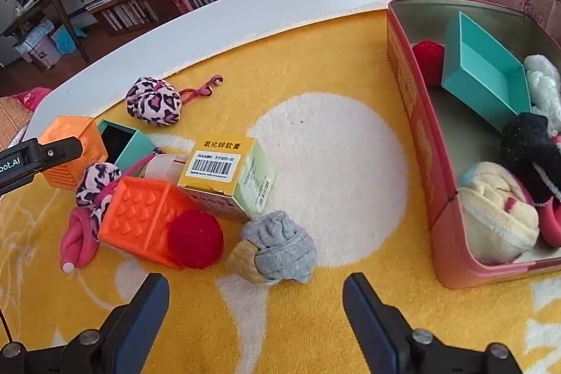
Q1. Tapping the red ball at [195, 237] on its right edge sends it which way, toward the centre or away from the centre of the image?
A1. away from the centre

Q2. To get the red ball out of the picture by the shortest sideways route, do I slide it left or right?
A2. left

